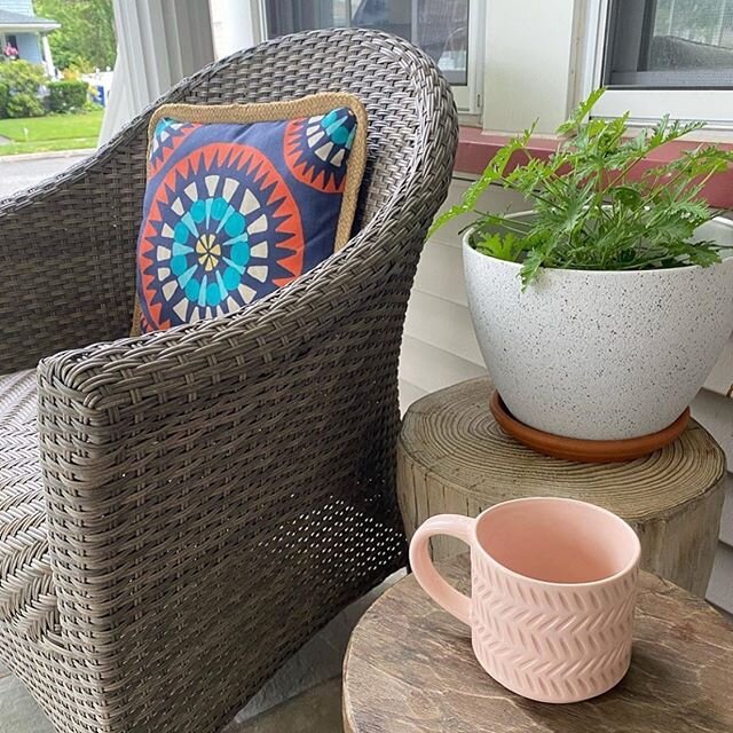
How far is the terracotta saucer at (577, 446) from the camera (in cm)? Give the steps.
Edges: (491, 413), (685, 430)
True size ≈ 22.6 cm
Size in pixels = √((685 - 491)² + (430 - 413)²) = 195 px
Focal length ≈ 740 px
Depth = focal length × true size / size in pixels = 740 × 22.6 / 195 = 85.8 cm
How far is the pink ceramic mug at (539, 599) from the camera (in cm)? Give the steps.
Edges: (411, 570), (639, 570)
True size ≈ 17.4 cm
Size in pixels = 639 - 411 = 228 px
Depth = focal length × true size / size in pixels = 740 × 17.4 / 228 = 56.5 cm
